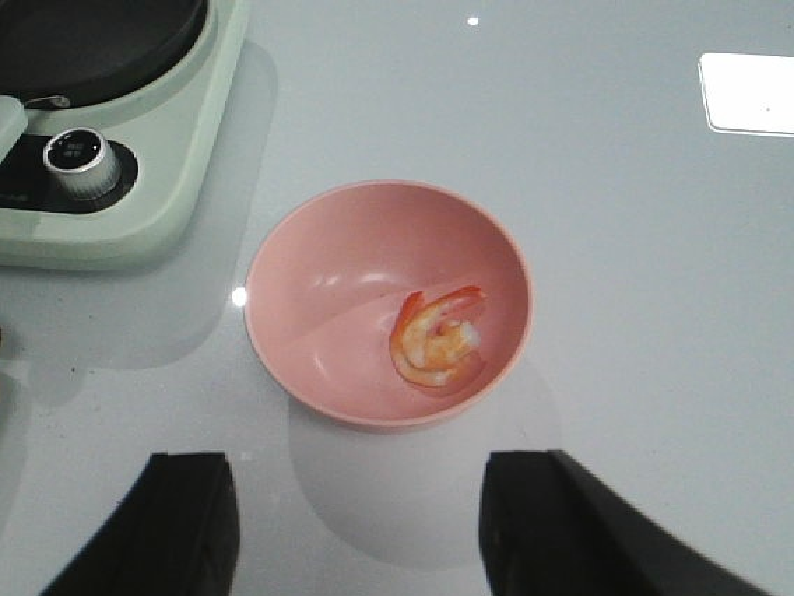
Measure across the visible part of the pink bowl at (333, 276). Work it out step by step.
Real size ≈ 13.1 cm
Edges: (246, 304), (530, 304)
Size in pixels = 530 − 246 = 284 px
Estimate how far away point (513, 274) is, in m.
0.329
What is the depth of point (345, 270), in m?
0.374
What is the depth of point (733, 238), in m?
0.398
